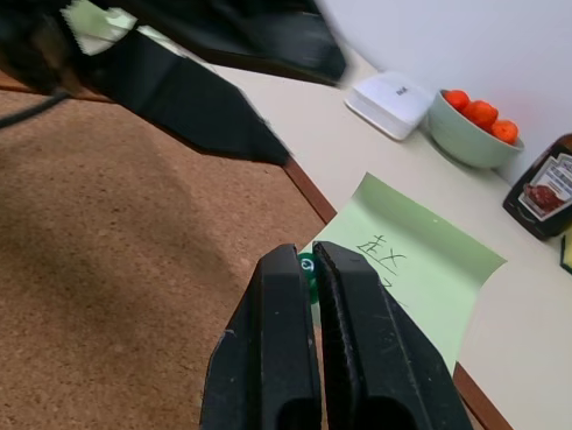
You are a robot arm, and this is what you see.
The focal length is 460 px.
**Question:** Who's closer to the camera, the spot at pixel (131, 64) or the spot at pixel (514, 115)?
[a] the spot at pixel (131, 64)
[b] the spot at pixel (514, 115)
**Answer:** [a]

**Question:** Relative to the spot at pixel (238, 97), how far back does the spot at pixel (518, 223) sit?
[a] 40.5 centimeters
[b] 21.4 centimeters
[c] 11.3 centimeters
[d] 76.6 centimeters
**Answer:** [a]

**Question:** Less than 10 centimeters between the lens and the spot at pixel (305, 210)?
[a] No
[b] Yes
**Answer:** [a]

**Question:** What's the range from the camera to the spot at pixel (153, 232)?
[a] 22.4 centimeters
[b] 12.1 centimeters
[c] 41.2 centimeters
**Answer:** [a]

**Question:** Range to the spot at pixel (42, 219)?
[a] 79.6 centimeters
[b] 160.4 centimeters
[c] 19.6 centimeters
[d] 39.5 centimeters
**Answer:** [c]

